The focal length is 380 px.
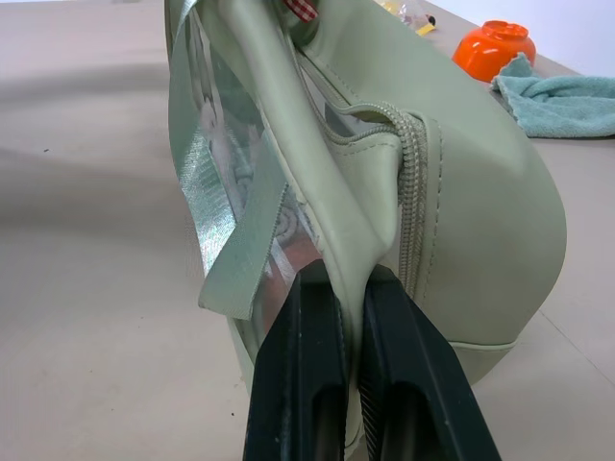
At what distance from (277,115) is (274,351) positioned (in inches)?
2.19

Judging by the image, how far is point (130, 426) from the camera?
0.174 meters

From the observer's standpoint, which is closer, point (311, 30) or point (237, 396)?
point (311, 30)

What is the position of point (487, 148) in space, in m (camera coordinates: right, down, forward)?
(0.046, -0.021, 0.093)

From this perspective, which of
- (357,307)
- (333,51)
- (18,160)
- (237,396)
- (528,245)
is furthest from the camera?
(18,160)

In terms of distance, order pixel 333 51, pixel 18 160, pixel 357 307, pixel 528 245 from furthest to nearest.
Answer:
pixel 18 160 > pixel 333 51 > pixel 528 245 > pixel 357 307

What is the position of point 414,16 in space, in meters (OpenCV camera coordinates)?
(0.176, -0.340, 0.588)

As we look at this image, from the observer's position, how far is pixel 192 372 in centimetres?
19.4

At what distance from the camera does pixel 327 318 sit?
6.6cm

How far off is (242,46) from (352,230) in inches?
2.75

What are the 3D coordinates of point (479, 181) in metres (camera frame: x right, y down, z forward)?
(0.043, -0.013, 0.093)

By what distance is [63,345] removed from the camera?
0.199 meters

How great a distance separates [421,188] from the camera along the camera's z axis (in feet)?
0.298

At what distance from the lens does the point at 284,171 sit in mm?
87

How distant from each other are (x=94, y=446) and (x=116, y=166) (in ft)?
0.696

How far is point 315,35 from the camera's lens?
5.29 inches

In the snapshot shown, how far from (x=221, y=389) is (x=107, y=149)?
23.7 centimetres

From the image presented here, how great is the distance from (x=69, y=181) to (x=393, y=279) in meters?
0.296

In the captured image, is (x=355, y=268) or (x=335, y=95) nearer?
(x=355, y=268)

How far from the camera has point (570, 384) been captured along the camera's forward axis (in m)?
0.201

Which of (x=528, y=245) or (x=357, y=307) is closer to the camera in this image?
(x=357, y=307)

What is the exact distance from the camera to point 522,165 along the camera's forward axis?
3.75 inches
